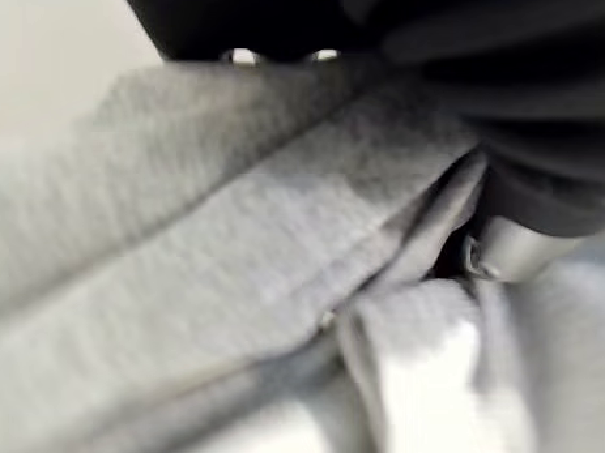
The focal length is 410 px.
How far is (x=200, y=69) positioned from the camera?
7.6 centimetres

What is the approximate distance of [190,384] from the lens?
0.229 ft

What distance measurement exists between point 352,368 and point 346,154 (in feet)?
0.123

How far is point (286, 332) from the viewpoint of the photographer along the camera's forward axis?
0.067 m

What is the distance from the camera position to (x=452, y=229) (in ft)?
0.239

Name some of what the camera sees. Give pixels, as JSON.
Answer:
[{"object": "cloth", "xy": [188, 316]}]

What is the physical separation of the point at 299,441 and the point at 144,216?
46 millimetres

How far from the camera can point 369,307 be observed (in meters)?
0.071

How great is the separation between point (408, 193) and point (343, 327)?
1.02 inches

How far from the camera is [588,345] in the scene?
0.256 ft

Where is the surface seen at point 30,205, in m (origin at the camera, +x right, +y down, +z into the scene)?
(-0.044, -0.003, 0.073)

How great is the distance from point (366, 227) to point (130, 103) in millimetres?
46

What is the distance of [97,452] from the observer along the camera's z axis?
7.0 centimetres

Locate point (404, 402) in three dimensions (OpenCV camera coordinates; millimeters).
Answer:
(17, 30, 66)

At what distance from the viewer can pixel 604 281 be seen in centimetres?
8.2
